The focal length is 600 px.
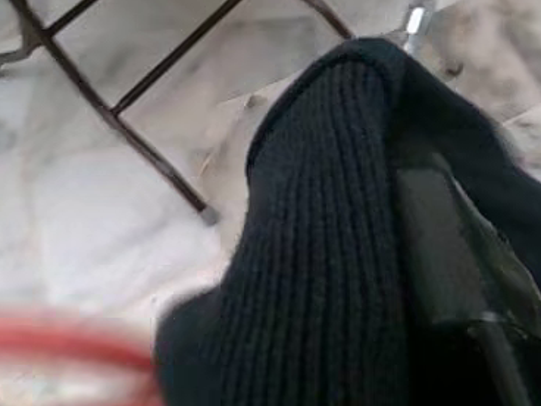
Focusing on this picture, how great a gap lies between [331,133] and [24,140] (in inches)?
44.87

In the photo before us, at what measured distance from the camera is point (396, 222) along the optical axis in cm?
6.5

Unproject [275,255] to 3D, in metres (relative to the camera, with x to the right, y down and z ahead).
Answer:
(0.001, 0.006, 0.064)

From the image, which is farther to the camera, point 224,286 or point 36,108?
point 36,108

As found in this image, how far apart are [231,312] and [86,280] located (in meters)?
0.93

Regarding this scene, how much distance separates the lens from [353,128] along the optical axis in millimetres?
72

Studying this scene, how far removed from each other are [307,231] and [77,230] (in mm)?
980

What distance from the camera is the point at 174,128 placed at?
1056 millimetres

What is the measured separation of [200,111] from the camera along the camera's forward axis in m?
1.07

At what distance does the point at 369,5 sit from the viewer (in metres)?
1.17

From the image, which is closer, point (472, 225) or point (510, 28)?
point (472, 225)

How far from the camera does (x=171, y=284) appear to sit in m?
0.91

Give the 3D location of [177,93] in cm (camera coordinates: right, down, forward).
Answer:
(-17.0, -20.2, 109.9)

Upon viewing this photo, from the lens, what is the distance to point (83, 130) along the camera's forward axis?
1.10m

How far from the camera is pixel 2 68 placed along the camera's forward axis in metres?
1.22

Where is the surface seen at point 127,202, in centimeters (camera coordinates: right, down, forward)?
(-23.6, -0.2, 99.8)

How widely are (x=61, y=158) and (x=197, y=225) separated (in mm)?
305

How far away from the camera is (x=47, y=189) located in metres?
1.04

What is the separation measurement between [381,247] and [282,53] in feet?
3.59
